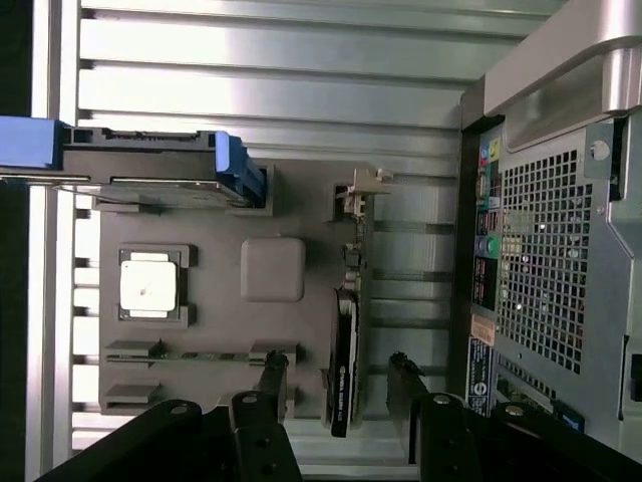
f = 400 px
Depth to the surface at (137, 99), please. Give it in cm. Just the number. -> 31.9
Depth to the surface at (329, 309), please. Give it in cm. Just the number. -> 32.5
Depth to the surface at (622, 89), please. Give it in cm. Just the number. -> 16.5
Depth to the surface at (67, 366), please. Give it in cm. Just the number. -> 32.3
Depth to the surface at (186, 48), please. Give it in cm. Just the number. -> 31.7
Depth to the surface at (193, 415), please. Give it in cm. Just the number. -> 9.3
